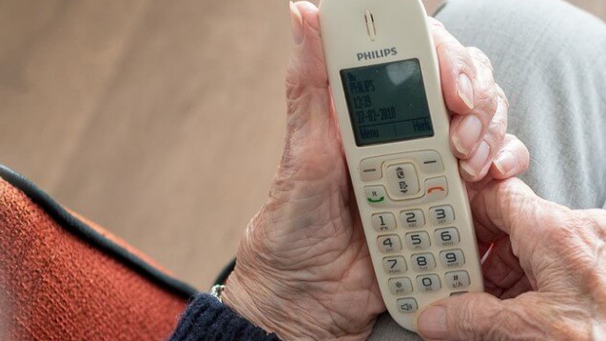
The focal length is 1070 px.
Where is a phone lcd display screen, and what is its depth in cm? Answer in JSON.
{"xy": [387, 103], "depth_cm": 48.4}
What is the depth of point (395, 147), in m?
0.489
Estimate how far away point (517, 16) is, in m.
0.604
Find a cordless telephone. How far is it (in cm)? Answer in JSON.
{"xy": [398, 144], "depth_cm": 48.9}
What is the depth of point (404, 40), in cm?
47.3
